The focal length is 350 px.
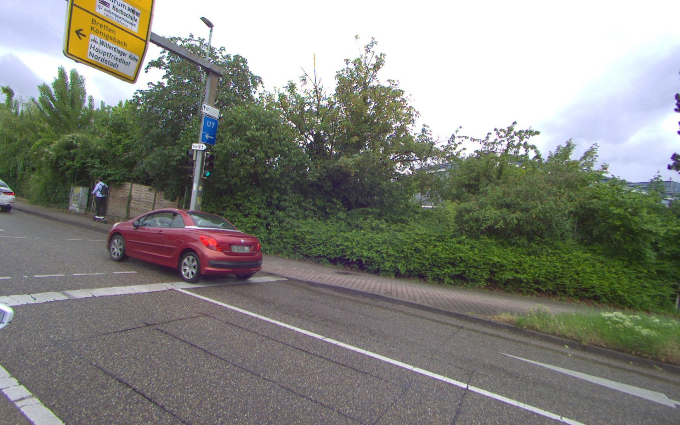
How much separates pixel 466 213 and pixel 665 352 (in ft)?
24.7

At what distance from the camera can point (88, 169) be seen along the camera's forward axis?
63.6 feet

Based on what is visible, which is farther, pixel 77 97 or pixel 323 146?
pixel 77 97

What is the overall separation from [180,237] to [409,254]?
285 inches

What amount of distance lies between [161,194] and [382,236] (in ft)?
35.1

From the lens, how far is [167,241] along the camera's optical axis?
724 cm

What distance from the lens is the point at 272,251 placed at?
755cm

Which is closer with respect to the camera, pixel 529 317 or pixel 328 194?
pixel 529 317

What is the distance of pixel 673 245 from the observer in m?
12.0

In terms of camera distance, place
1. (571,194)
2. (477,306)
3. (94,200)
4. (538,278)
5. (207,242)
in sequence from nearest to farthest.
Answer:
(207,242) → (477,306) → (538,278) → (571,194) → (94,200)

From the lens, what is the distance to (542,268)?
11387mm

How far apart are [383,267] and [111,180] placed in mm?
14145

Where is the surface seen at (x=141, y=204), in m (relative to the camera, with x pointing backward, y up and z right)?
(-16.86, 0.81, -9.67)

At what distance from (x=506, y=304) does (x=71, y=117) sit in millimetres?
23858

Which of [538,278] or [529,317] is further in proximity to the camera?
[538,278]

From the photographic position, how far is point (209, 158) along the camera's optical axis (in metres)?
12.2

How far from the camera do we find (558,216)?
11385mm

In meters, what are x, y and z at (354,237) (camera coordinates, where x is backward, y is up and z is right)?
(-12.22, -0.50, 0.44)

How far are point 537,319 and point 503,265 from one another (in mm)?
5101

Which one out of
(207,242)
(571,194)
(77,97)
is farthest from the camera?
(77,97)

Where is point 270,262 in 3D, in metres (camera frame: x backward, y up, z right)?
(-7.46, -0.83, -1.51)

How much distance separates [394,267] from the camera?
39.0ft

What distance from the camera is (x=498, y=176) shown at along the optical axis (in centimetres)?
1472
